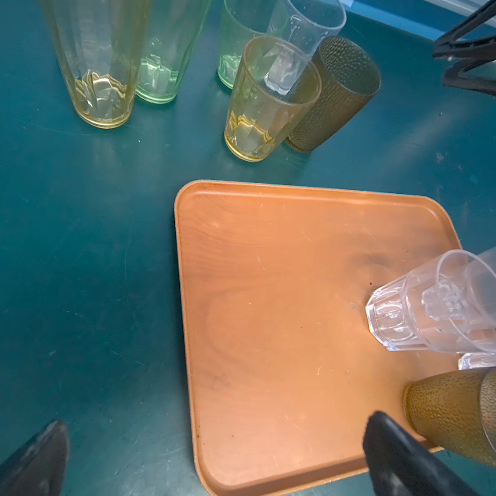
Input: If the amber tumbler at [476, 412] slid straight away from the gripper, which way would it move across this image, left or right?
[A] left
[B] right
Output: B
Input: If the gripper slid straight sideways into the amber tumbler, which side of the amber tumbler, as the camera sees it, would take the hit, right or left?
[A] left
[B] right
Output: A
